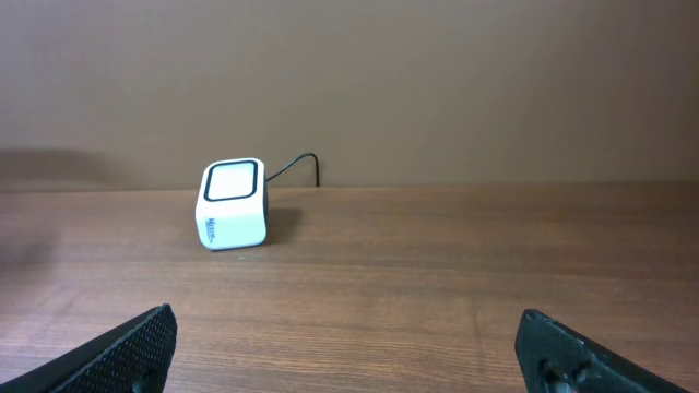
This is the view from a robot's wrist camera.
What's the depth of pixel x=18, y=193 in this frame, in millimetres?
728 millimetres
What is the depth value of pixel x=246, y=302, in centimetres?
38.0 centimetres
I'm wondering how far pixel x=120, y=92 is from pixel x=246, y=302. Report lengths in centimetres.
46.6 centimetres
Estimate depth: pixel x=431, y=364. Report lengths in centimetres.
29.7 centimetres
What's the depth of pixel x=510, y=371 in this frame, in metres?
0.285 metres
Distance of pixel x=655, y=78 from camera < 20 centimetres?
No
